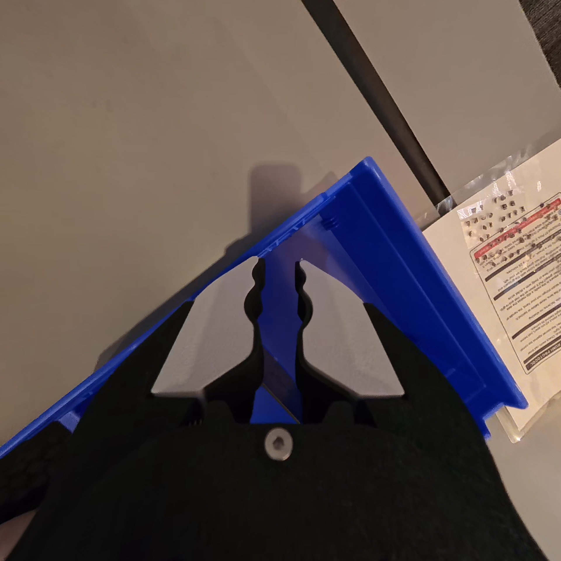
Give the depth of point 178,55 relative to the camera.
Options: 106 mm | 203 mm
203 mm
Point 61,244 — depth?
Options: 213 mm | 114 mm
213 mm
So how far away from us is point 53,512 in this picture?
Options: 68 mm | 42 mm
42 mm
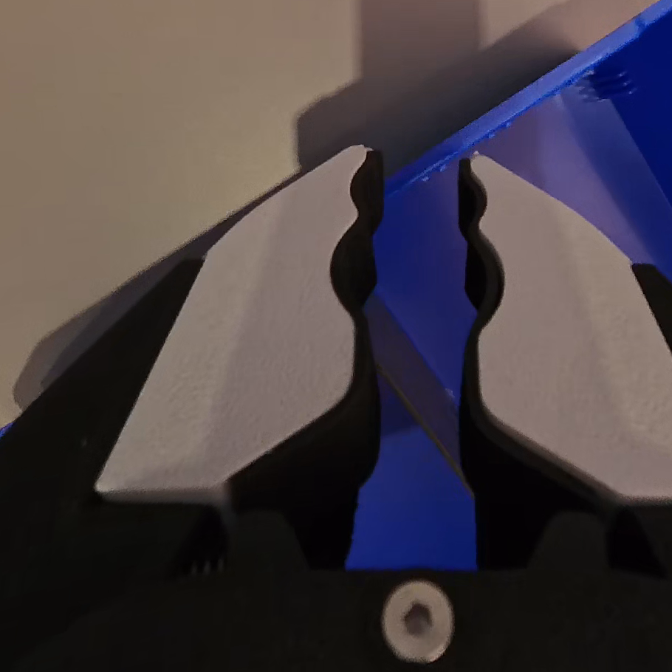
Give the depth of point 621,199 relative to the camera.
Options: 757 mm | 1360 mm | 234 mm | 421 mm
234 mm
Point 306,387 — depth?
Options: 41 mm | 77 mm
77 mm
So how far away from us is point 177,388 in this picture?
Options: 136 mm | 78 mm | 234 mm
78 mm
